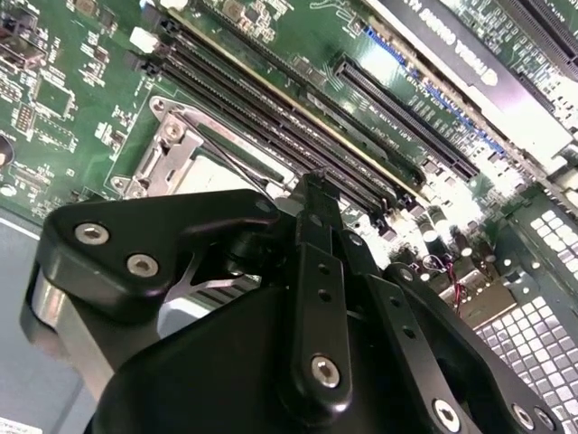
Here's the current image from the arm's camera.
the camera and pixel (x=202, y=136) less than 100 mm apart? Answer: No.
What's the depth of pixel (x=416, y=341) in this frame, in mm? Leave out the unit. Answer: 82
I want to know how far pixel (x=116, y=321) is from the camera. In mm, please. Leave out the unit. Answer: 71
